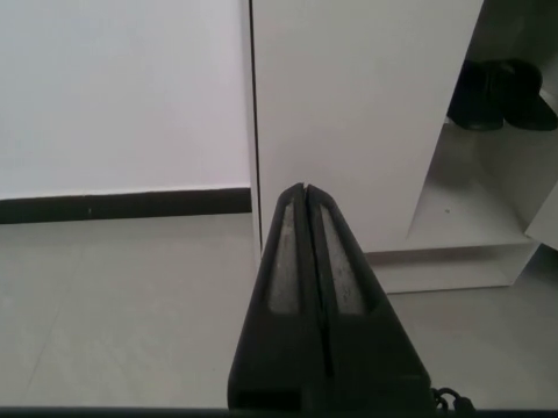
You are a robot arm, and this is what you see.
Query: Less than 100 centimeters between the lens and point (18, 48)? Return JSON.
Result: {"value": true}
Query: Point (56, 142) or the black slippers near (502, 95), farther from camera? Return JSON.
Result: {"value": "point (56, 142)"}
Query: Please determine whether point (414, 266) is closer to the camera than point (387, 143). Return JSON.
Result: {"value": false}
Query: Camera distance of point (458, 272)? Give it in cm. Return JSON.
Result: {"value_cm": 76.7}
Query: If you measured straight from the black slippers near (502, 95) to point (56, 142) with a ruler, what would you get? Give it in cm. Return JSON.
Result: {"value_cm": 82.2}
